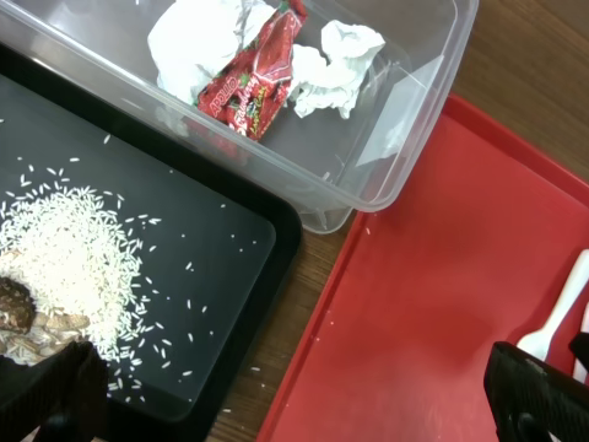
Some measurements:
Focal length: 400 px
whats closer to the camera pixel (139, 161) or pixel (6, 295)
pixel (6, 295)
Let me know the depth of pixel (168, 352). In inches, please. Just the number.
11.3
What's the depth to pixel (127, 216)? In inches, please. Just the number.
11.4
